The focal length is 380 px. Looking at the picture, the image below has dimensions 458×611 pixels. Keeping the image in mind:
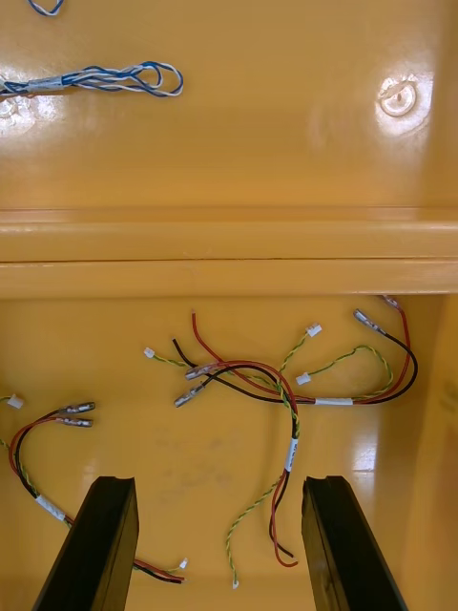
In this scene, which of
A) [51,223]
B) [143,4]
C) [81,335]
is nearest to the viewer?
[51,223]

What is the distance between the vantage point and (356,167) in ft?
0.66

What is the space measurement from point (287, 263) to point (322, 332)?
0.293ft

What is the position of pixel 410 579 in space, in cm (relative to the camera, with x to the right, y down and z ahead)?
(13.8, 19.9, 26.9)

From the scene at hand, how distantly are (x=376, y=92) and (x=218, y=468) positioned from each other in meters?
0.24

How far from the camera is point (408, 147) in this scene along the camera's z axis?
0.20 m

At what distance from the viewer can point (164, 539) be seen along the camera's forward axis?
0.27 meters

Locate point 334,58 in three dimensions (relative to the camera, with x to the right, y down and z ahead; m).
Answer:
(0.057, -0.124, 0.188)

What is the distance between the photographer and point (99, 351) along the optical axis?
22.8 centimetres

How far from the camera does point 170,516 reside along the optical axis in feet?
0.86

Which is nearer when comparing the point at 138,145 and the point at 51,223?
the point at 51,223

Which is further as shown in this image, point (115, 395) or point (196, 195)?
point (115, 395)

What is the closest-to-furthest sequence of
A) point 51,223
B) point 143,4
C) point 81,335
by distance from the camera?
point 51,223 < point 143,4 < point 81,335

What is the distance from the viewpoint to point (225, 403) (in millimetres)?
238

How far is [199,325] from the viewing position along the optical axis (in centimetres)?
22.5

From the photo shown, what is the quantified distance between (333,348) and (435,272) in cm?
8.8

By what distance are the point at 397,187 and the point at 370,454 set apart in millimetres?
171

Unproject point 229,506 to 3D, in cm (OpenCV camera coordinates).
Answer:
(0.6, 13.9, 25.9)

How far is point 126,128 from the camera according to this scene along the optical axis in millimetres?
195

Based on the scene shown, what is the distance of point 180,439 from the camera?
24.5 cm

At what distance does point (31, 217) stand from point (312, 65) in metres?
0.16

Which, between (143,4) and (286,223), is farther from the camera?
(143,4)

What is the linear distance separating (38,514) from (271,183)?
10.54 inches
